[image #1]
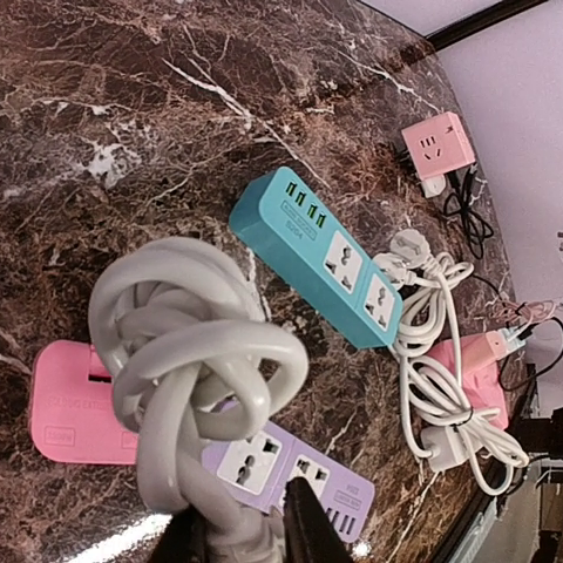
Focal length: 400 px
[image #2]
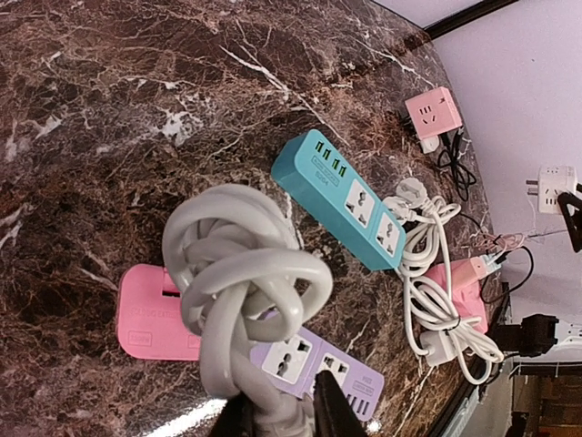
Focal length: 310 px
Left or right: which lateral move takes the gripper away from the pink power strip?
right
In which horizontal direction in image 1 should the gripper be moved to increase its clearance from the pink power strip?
right
